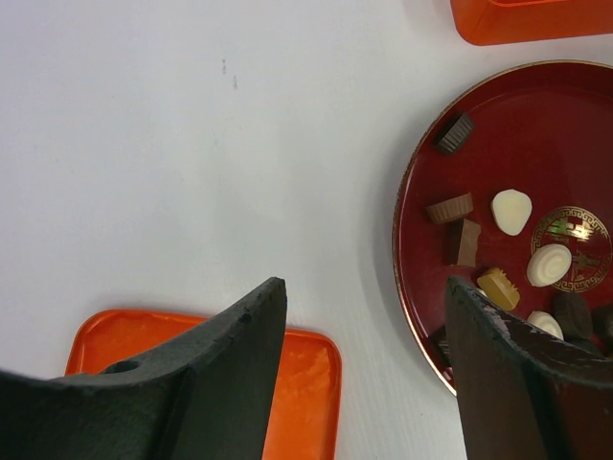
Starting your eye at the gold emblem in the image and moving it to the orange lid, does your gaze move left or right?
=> Left
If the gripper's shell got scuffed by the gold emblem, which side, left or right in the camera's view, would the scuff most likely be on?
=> Right
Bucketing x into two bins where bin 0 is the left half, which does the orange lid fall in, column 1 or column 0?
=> Column 0
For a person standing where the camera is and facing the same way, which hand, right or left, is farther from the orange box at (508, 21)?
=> Left
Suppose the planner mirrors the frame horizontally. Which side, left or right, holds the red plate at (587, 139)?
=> Left
